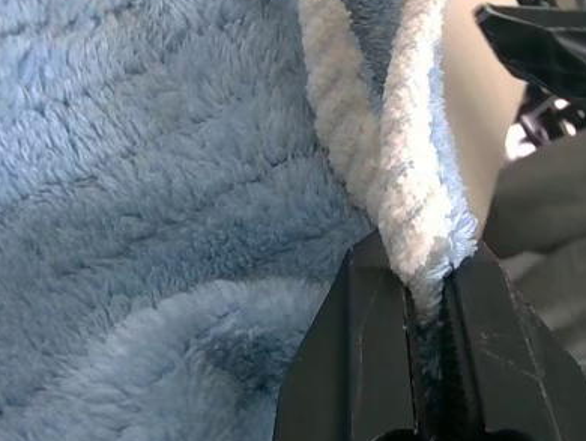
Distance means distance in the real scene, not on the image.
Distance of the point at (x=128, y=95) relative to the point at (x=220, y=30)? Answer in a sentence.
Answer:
The 3D distance between the point at (x=220, y=30) and the point at (x=128, y=95) comes to 2.3 cm.
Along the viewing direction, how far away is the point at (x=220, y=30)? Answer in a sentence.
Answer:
The distance from the camera to the point at (x=220, y=30) is 11.6 cm.
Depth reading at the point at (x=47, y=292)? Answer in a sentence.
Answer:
Looking through the camera, the point at (x=47, y=292) is about 9.2 cm away.
